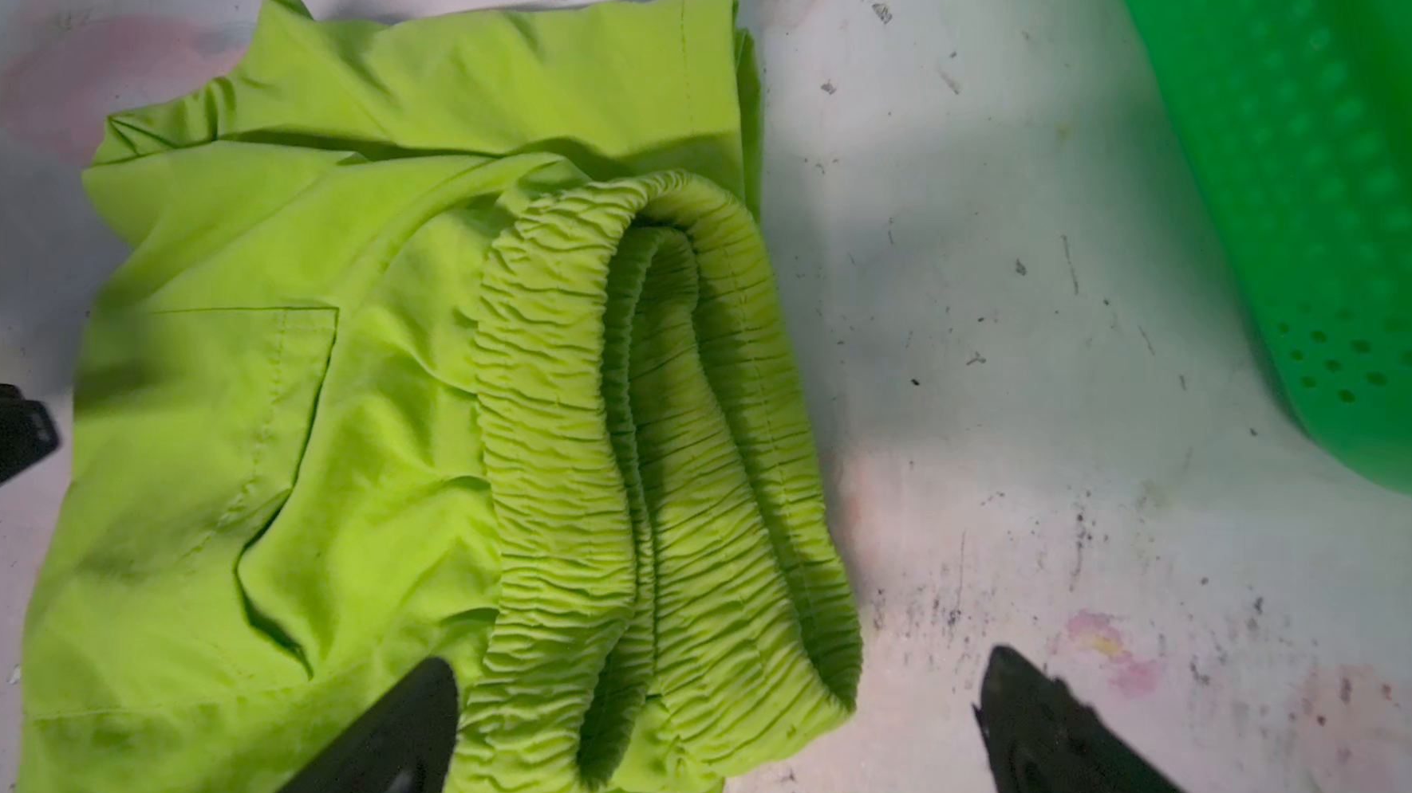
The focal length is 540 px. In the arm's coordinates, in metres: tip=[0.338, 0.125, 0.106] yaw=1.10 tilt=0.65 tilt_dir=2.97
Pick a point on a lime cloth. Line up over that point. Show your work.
Lime cloth: at (443, 418)
Where the gripper would land: (743, 600)
Gap right in the image ≈ -0.109 m
Gap up in the image ≈ 0.047 m
Image right, in the arm's axes = (cos(yaw), sin(yaw)) = (cos(1.10), sin(1.10)) = (0.454, 0.891)
Image up, in the arm's axes = (-sin(yaw), cos(yaw)) = (-0.891, 0.454)
Move = gap right * image right + gap up * image up = -0.109 * (0.454, 0.891) + 0.047 * (-0.891, 0.454) = (-0.091, -0.076) m
New position = tip + move = (0.338, 0.125) + (-0.091, -0.076) = (0.247, 0.049) m
Length of the move = sqrt((-0.091)^2 + (-0.076)^2) = 0.119 m
Lined up to begin with (within 0.02 m)? 0.119 >= 0.02, so no
